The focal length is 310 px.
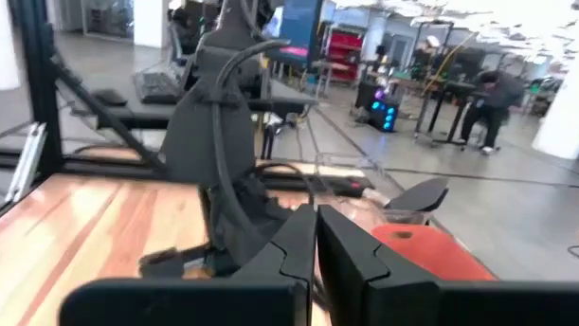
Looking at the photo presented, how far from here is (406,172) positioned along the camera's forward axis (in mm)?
3520

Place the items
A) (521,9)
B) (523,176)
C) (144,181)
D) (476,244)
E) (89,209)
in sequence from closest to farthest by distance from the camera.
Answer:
(89,209) < (144,181) < (476,244) < (523,176) < (521,9)

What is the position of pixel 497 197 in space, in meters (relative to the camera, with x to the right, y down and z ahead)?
(2.251, 0.374, 3.332)

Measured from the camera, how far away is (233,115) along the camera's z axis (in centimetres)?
22.5

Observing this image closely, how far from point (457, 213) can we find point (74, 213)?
9.888ft

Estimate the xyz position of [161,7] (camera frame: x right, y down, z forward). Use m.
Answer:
(-2.106, -2.566, 5.065)

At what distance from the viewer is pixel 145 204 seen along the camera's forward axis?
1.963ft

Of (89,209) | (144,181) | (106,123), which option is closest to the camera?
(89,209)

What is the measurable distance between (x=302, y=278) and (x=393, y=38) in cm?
580.6

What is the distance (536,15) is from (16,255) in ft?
21.426

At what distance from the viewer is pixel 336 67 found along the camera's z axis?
5444 mm

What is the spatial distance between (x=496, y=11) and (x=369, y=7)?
1944mm

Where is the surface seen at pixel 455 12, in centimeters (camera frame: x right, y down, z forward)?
(262.2, -237.4, 488.9)

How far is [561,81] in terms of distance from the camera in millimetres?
5194

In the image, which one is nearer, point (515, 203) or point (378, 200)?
point (378, 200)

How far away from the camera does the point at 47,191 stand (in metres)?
0.577

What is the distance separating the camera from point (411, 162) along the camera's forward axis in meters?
3.907

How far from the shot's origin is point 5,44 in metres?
3.249

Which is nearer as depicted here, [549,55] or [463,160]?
[463,160]

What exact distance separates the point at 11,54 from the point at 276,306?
15.097 ft

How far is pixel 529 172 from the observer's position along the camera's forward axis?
4.347m

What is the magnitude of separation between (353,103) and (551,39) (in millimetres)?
3187
